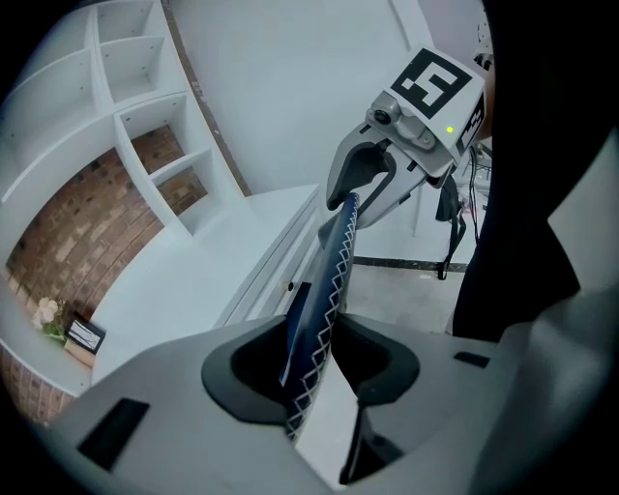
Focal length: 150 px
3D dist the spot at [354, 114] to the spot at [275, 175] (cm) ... 54.4
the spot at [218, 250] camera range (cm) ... 31.2
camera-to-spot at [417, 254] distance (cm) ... 80.6
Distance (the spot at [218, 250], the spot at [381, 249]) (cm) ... 92.2
